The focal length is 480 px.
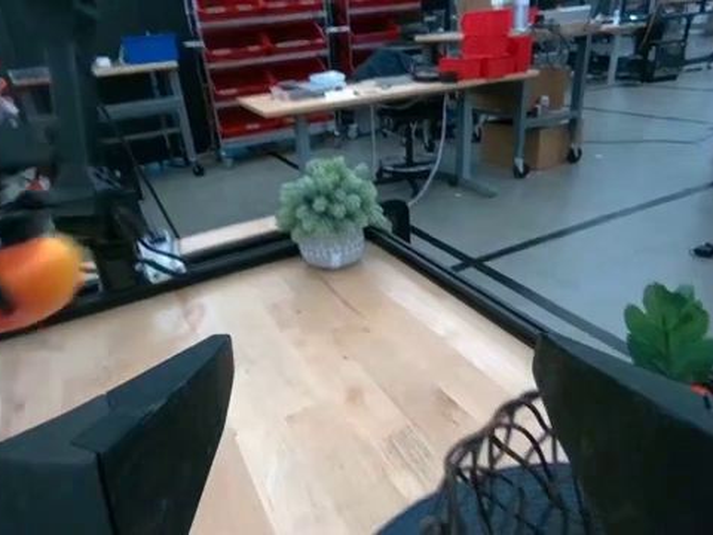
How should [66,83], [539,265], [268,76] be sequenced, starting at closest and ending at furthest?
[66,83], [539,265], [268,76]

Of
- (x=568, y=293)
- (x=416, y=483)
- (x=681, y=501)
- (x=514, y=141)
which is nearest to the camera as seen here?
(x=681, y=501)

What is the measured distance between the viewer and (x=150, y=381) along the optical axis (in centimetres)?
7.7

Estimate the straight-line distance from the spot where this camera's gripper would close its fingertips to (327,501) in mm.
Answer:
286

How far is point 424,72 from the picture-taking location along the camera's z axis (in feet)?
9.544

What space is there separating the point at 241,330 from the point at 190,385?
1.591ft

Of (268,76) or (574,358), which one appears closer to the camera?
(574,358)

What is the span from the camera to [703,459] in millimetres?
64

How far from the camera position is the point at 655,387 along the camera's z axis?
0.078 meters

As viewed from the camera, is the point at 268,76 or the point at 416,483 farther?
the point at 268,76

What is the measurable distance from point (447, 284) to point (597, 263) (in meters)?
1.925

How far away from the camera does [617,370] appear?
0.277 feet

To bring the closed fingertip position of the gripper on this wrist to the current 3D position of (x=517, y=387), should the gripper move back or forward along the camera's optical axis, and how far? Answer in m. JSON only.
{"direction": "forward", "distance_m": 0.333}

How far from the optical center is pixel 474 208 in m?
2.916

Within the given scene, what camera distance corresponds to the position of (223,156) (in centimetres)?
401.5

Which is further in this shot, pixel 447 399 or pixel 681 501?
pixel 447 399

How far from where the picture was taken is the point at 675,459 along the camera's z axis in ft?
0.227

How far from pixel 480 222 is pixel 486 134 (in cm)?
109.5

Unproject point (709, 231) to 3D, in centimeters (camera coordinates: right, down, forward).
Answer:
(176.7, -18.2, 246.7)

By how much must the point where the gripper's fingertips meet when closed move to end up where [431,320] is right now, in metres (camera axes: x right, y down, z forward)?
(0.078, 0.040, 0.435)

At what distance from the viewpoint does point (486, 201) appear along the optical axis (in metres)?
3.024

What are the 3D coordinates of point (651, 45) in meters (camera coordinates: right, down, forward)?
(3.028, -2.287, 5.043)

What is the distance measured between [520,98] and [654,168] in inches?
41.24

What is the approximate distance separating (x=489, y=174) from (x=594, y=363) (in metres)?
3.527

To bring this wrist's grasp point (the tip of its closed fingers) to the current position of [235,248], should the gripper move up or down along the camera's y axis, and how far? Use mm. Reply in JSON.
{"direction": "up", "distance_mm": 47}

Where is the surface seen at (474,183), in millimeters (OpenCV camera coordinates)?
(769, -550, 3186)

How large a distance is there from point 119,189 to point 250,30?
144.75 inches
